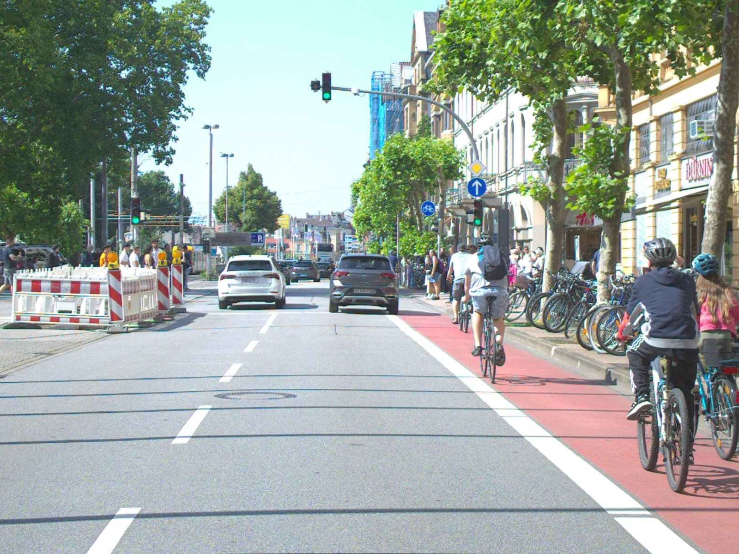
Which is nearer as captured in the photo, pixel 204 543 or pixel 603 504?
pixel 204 543

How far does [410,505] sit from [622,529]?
1.31 metres

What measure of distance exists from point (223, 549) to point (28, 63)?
163 ft

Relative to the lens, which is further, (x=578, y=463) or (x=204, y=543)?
(x=578, y=463)

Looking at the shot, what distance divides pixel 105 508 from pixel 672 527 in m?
3.26

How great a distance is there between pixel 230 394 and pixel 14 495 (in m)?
6.60

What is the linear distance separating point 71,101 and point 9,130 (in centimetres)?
385

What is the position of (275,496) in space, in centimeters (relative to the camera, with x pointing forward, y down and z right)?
(971, 134, -58)

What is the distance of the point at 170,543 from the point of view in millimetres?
8237

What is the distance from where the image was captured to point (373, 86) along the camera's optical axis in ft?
155

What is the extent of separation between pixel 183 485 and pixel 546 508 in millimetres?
2358

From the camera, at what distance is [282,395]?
1642 centimetres

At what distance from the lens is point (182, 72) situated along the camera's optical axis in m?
62.8

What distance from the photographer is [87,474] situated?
10.7 m

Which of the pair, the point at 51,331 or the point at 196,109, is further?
the point at 196,109

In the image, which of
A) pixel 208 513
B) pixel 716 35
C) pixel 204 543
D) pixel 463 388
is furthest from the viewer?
pixel 716 35

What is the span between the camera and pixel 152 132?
60.8 metres

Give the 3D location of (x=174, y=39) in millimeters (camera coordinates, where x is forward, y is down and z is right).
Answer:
(60351, -9022, -7443)

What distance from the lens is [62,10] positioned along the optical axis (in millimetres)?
57894

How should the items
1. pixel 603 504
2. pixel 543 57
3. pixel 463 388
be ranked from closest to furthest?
pixel 603 504
pixel 463 388
pixel 543 57

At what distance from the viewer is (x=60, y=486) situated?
10.2 metres

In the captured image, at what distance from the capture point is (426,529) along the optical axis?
8709 mm

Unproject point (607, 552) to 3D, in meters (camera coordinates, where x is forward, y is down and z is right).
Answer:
(8.23, 1.42, 1.23)
